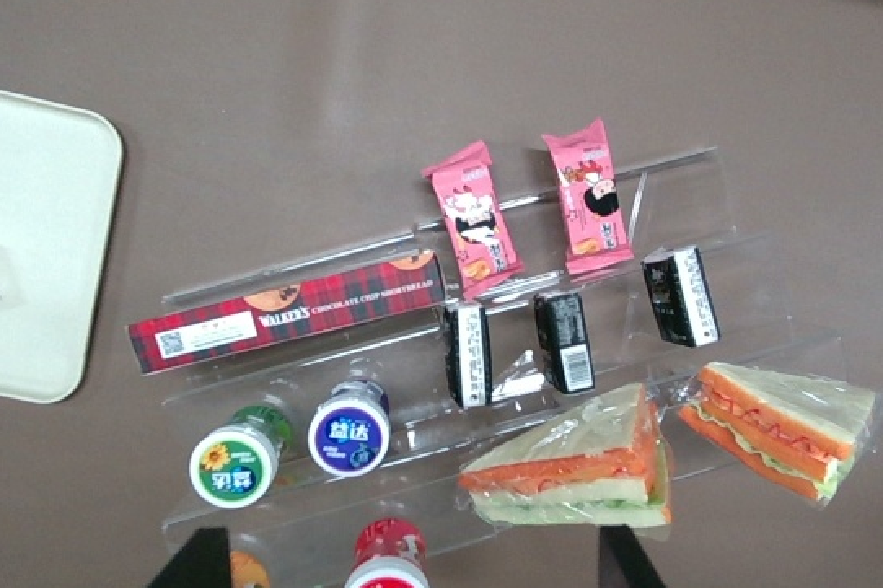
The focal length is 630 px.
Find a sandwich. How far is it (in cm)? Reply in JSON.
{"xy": [592, 463], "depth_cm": 37.9}
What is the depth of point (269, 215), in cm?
57.6
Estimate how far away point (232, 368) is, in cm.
57.4
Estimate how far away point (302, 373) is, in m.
0.57
